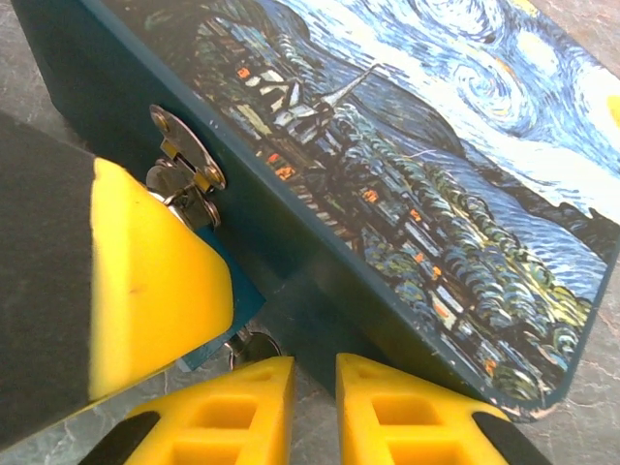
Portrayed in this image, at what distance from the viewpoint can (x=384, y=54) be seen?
97 mm

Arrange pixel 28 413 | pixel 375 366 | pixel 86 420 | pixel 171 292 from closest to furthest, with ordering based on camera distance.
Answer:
1. pixel 28 413
2. pixel 171 292
3. pixel 375 366
4. pixel 86 420

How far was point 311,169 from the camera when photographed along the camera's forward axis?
79mm

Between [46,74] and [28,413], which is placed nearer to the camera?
[28,413]

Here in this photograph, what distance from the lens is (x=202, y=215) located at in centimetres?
9.7

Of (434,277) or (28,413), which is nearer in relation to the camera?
(28,413)

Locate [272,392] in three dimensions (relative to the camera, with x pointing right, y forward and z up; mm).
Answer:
(-8, 71, -31)

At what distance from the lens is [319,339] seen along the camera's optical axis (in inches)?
4.18

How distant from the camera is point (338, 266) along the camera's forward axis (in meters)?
0.075

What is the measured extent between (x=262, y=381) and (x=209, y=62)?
0.068 meters

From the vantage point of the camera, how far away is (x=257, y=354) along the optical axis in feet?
0.406

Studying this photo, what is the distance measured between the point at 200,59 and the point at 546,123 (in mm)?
93

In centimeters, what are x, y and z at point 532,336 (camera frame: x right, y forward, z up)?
(4.4, 7.6, -2.2)

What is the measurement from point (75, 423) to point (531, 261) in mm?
132

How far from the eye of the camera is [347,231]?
2.95 inches

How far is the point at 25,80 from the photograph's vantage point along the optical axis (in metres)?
0.147

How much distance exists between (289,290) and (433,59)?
7.3cm
